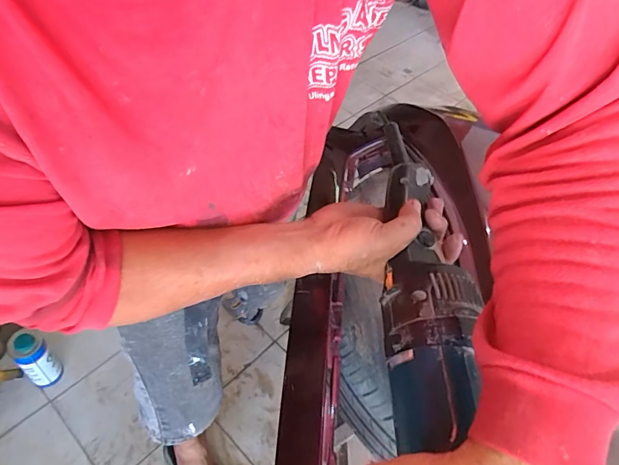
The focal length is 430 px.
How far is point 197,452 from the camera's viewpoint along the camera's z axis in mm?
1048

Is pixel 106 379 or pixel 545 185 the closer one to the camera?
pixel 545 185

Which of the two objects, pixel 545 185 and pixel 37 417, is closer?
pixel 545 185

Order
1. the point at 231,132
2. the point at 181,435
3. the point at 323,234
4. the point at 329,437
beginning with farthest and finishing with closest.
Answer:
the point at 181,435, the point at 329,437, the point at 323,234, the point at 231,132

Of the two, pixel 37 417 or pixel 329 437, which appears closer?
pixel 329 437

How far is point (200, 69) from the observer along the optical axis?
9.31 inches

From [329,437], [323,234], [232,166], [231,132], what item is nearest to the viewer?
[231,132]

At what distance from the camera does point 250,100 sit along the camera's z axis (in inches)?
11.56

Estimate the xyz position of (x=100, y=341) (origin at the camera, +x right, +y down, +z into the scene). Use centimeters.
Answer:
(-65.3, 34.0, 130.1)

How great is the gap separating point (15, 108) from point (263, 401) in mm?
1173

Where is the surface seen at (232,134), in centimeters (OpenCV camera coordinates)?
(-5.7, -7.1, 31.2)

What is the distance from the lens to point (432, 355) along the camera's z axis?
0.342 meters

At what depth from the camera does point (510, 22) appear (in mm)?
249

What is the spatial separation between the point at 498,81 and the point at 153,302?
308mm

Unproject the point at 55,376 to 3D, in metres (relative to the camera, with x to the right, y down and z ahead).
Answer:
(-0.719, 0.407, 1.172)

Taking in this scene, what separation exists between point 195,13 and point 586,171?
8.89 inches

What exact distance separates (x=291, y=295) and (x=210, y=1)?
130.7 cm

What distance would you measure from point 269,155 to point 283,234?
0.278 feet

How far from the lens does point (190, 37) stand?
0.726ft

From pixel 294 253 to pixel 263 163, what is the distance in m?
0.089

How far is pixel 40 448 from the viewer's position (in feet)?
3.528

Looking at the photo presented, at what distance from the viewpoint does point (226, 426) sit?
1.190 meters

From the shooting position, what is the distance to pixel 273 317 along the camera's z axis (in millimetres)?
1415
